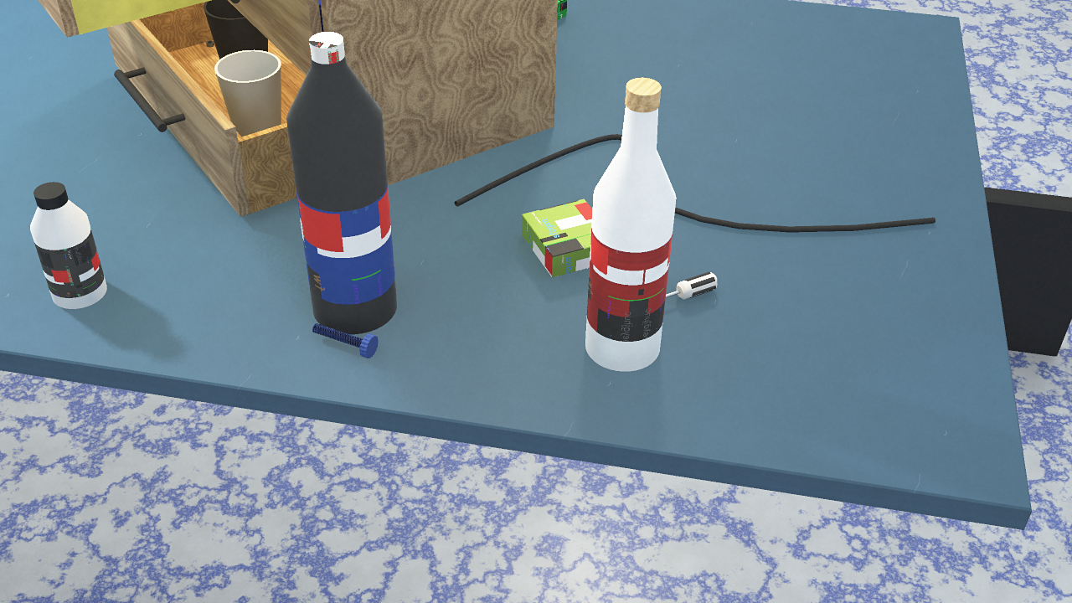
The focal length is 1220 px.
How far is the bottle at x=66, y=249 from where the picture was taken? No need to be exact. Tell me briefly.
1.2 metres.
The box at x=560, y=236 — depth? No need to be exact. Tell me briefly.
Looks like 1.3 metres.
Compute the depth of the screwdriver at x=695, y=286 in camera coordinates. No need to be exact. Tell me briefly.
1.3 metres.
For the log: distance between point x=498, y=545 and the screwdriver at x=695, y=286? No need to be exact. Tell me briefly.
About 1.0 metres apart.
What's the distance from my viewpoint to point x=651, y=158? No need to be exact. Answer in a sentence.
It's roughly 1.1 metres from the lens.
Tell me the distance from the viewpoint to the bolt at x=363, y=343. No need to be exact. Answer in a sentence.
The depth is 1.2 metres.
Looking at this photo, is point x=498, y=545 or point x=392, y=85 farther from where the picture was taken? Answer in a sentence.
Point x=498, y=545 is the more distant one.
